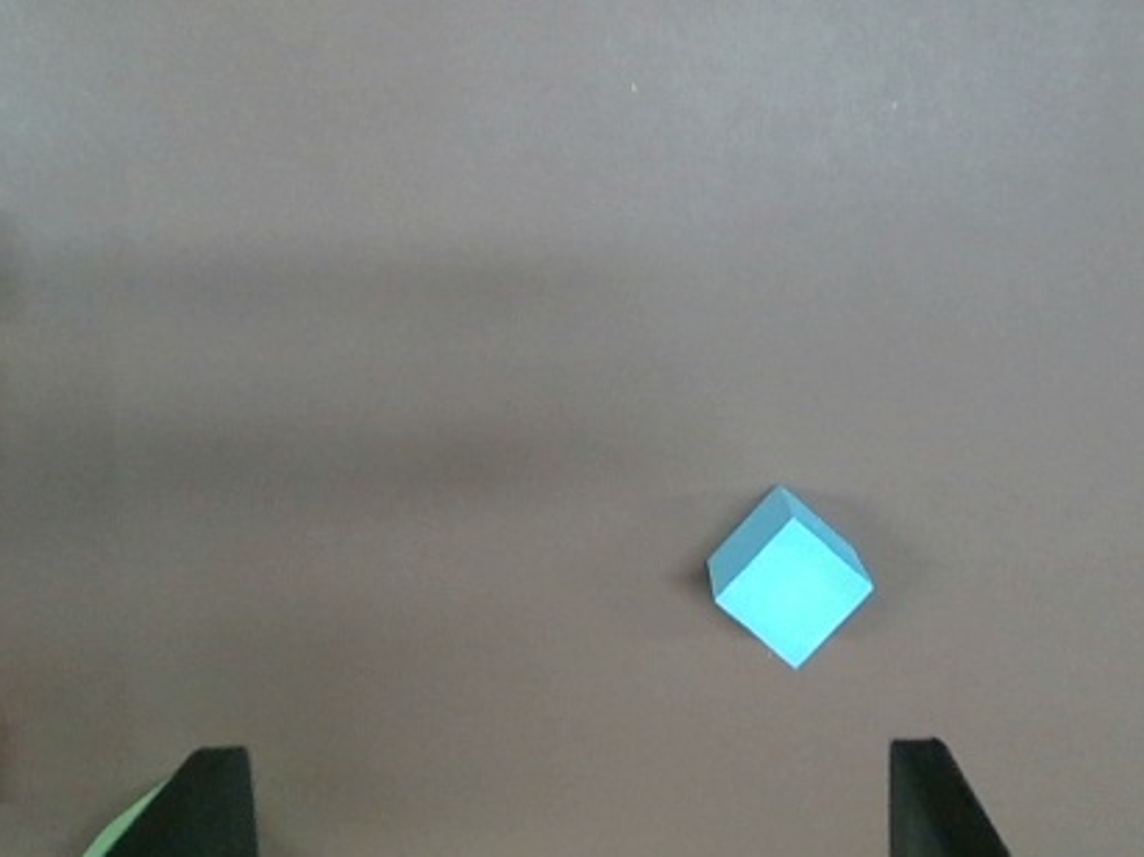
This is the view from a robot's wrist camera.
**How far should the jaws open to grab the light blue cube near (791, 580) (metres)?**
about 0.076 m

